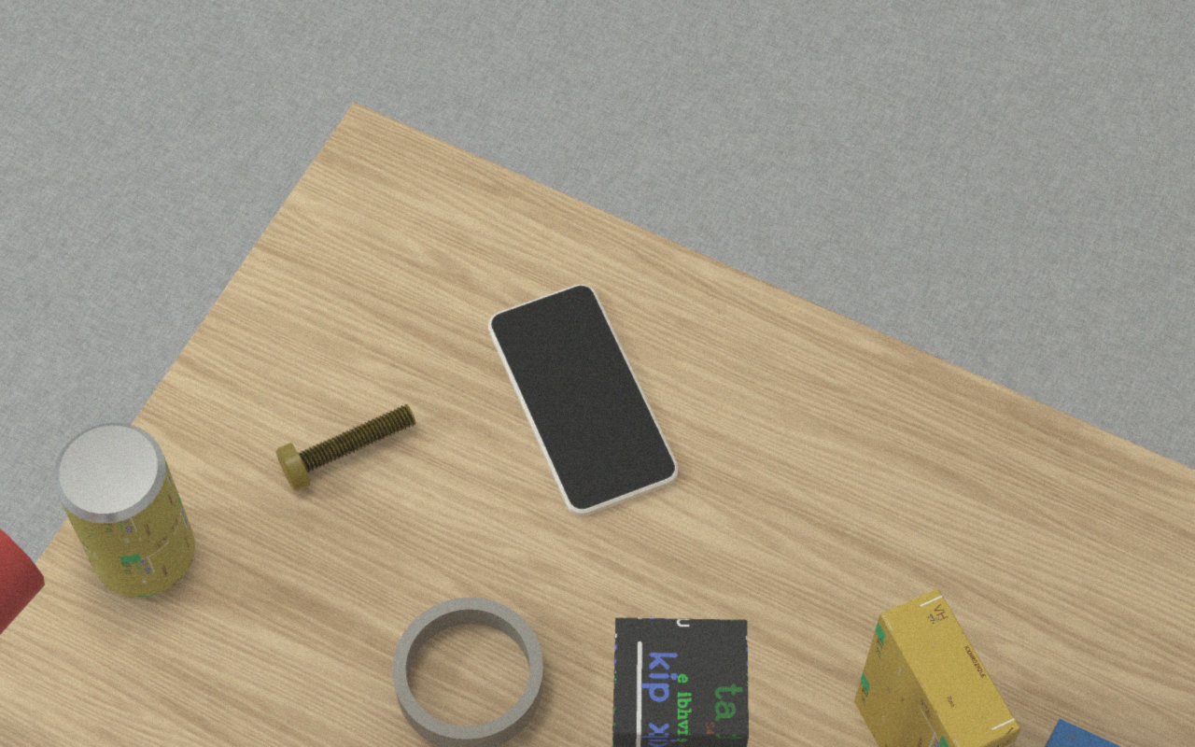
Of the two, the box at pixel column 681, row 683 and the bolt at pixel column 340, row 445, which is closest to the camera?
the box
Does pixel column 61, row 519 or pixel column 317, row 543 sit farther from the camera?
pixel column 61, row 519
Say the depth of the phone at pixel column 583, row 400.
approximately 4.9 ft
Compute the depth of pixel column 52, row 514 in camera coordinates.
approximately 8.1 ft
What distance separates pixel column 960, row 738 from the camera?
approximately 4.1 ft
